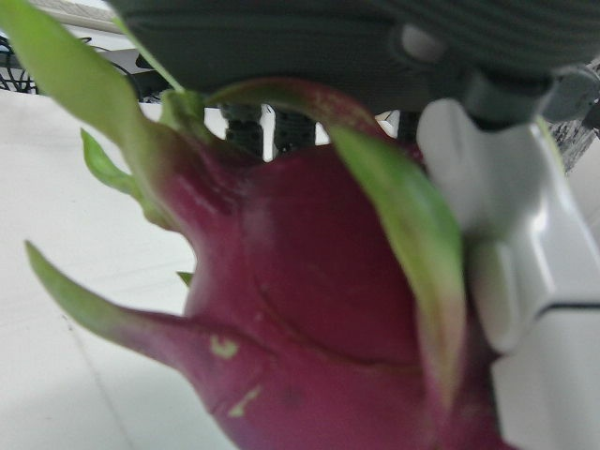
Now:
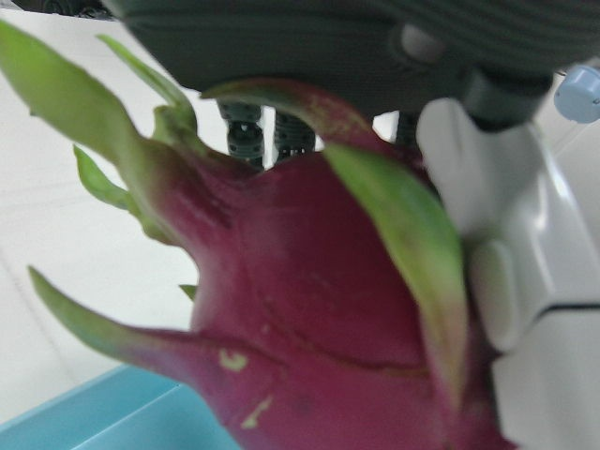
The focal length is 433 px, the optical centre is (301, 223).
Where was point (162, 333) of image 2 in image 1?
on the gripper
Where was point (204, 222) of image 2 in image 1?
moved
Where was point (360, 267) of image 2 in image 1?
moved
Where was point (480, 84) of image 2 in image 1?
on the gripper
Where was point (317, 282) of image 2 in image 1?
moved
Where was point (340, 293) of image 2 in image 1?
moved
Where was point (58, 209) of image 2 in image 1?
[137, 298]
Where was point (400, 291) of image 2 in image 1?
moved
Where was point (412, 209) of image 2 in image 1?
moved
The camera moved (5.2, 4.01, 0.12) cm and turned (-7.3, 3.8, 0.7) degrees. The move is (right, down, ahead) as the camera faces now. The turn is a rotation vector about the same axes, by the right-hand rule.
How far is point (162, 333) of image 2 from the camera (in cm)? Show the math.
In image 1: it moves with the camera, so can't triangulate
Estimated depth ≈ 10.9 cm
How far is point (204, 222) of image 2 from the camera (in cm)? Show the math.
In image 1: it moved, so can't triangulate
Estimated depth ≈ 10.1 cm
